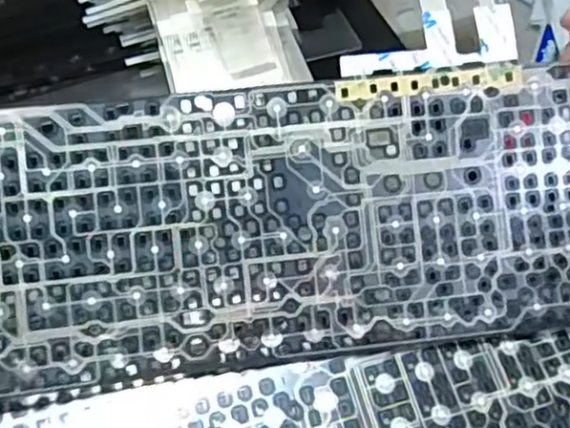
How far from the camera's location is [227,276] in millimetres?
306

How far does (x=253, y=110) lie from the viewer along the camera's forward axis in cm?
30.3

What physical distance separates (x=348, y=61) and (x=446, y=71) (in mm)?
45

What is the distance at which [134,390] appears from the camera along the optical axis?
0.310 meters

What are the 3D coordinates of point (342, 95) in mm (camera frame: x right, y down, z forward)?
(26, -54, 306)

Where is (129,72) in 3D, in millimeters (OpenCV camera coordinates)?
(-110, -101, 477)

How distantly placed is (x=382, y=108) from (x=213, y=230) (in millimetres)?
93

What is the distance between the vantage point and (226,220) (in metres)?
0.305

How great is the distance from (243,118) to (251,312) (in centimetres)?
8.6

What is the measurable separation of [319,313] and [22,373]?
0.421 feet

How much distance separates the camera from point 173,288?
0.303 meters

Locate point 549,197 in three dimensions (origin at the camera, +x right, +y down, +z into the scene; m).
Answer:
(0.123, -0.008, 0.321)

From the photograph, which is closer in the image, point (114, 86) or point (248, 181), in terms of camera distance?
point (248, 181)

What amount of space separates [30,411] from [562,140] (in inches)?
10.47

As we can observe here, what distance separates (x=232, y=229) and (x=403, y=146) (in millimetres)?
86

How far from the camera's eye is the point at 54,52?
1.479ft

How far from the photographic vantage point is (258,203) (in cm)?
30.6

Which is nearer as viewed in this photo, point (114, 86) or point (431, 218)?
point (431, 218)

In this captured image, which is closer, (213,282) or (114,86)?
(213,282)

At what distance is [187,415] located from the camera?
0.996 feet

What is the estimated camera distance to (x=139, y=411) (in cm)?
30.4
